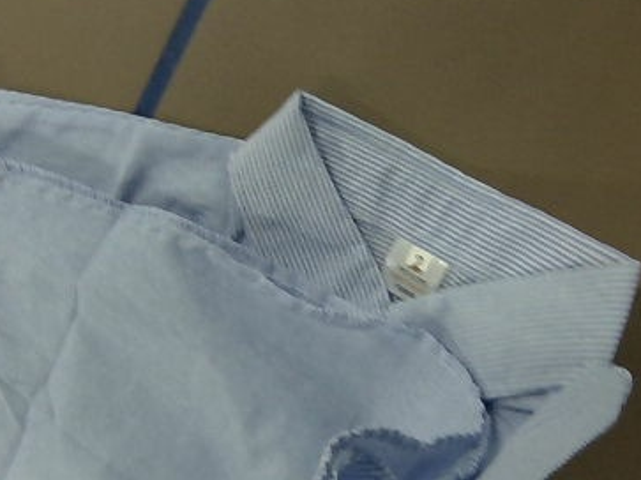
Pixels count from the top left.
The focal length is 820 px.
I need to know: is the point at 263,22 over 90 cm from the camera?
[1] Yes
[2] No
[2]
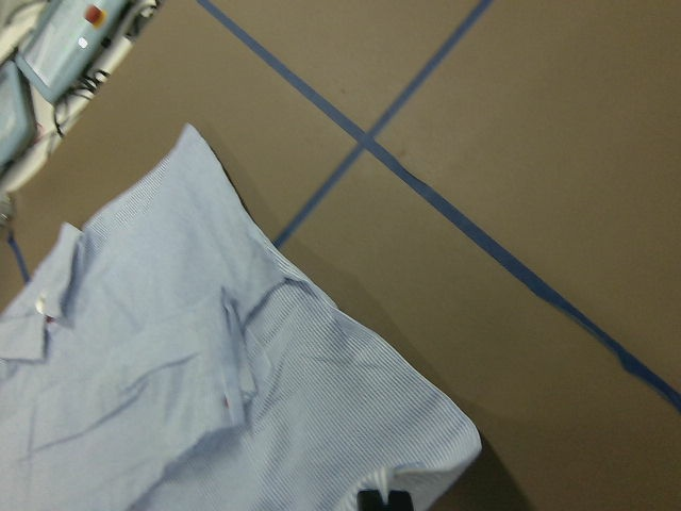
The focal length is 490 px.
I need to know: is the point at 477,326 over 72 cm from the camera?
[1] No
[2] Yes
[1]
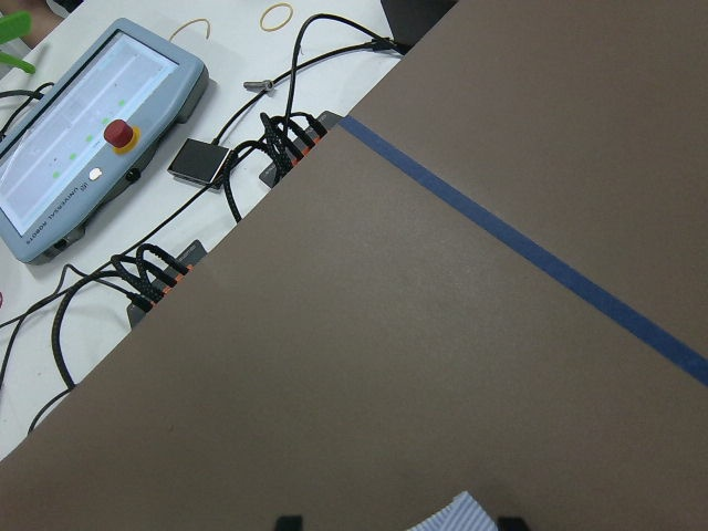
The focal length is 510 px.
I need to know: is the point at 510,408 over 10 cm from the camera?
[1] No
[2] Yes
[2]
